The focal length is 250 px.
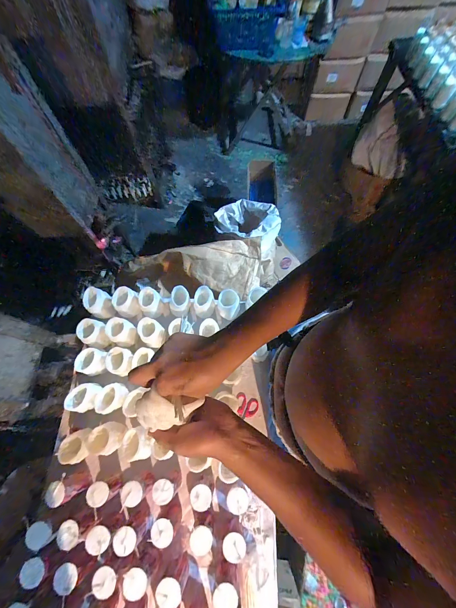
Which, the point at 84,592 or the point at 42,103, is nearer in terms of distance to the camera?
the point at 84,592

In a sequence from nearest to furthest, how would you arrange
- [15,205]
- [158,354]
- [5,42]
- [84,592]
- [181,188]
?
1. [158,354]
2. [84,592]
3. [5,42]
4. [15,205]
5. [181,188]

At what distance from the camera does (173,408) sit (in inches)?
12.54

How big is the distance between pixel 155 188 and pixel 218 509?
6.077 feet

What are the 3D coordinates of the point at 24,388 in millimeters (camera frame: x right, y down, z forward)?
(-545, 227, 663)

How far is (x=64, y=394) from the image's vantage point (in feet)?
2.39

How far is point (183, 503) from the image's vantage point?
0.63 metres

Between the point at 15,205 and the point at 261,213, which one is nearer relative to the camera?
the point at 15,205

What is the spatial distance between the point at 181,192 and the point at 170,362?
186.9cm

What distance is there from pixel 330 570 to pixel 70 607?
23.88 inches

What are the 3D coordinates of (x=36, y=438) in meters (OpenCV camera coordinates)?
(-0.640, 0.449, 0.827)

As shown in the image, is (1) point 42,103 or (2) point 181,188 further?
(2) point 181,188

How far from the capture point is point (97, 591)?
507mm

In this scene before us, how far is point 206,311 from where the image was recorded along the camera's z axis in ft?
2.50

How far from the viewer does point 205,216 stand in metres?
1.27

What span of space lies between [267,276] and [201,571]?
1.02 metres

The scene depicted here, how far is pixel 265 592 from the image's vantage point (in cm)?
56.1

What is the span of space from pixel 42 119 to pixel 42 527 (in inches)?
42.93

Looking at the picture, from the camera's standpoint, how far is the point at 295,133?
2095 mm

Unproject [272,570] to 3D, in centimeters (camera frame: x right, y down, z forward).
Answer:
(10.7, 63.3, 58.7)

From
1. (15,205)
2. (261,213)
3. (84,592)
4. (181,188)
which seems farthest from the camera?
(181,188)

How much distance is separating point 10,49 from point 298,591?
177.9 cm

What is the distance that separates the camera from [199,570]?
0.58 m
